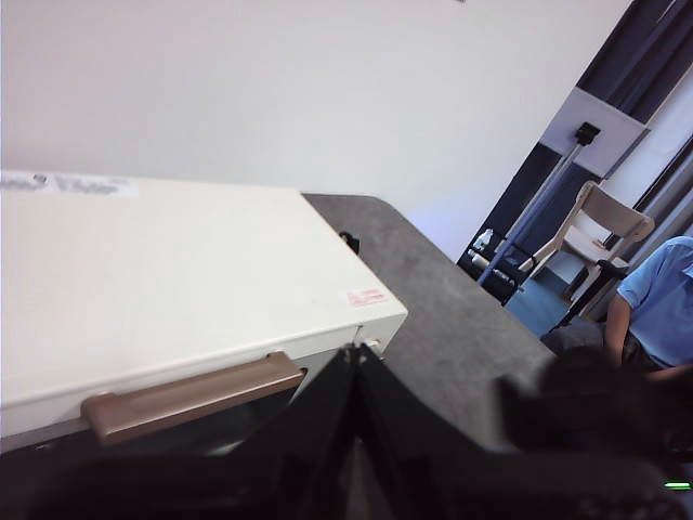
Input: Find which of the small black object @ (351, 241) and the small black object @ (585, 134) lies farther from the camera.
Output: the small black object @ (585, 134)
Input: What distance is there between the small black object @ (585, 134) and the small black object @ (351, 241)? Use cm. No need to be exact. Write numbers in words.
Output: one hundred seventeen centimetres
